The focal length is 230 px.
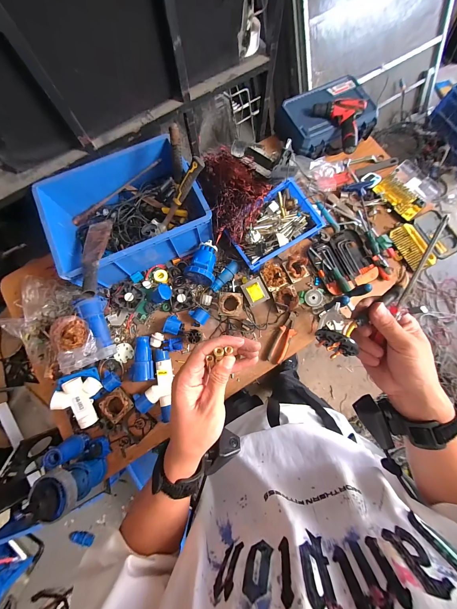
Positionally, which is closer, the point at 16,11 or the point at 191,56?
the point at 16,11

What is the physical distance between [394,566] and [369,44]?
2.48 meters

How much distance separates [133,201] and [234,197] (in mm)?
385

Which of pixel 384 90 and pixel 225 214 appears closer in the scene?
pixel 225 214

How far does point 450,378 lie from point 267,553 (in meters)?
1.97

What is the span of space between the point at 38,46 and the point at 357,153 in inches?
43.88

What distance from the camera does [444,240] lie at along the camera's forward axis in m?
0.88

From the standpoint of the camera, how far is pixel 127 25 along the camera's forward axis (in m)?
0.63

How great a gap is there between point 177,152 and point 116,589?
878 mm

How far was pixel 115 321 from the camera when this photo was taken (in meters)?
0.81

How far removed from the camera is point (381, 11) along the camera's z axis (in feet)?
4.67

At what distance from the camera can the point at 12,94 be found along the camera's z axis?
58.8 cm

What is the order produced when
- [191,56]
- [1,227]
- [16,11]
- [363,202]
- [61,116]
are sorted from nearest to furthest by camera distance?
[16,11] → [61,116] → [191,56] → [363,202] → [1,227]

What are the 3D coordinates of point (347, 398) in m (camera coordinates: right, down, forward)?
(0.731, 0.577, 1.403)

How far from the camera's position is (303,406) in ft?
2.03

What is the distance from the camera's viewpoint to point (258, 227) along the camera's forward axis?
2.702 ft

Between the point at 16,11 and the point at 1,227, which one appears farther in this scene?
the point at 1,227

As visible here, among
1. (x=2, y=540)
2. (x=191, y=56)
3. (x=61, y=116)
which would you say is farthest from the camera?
(x=2, y=540)

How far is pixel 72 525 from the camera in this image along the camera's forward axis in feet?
4.31

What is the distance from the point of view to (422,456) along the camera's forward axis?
29.0cm

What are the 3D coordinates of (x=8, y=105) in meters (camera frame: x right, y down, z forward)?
(-0.578, -0.524, 0.605)

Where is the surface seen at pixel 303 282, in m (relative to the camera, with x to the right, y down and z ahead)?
(0.284, -0.085, 0.865)

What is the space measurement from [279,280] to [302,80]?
1.44 meters
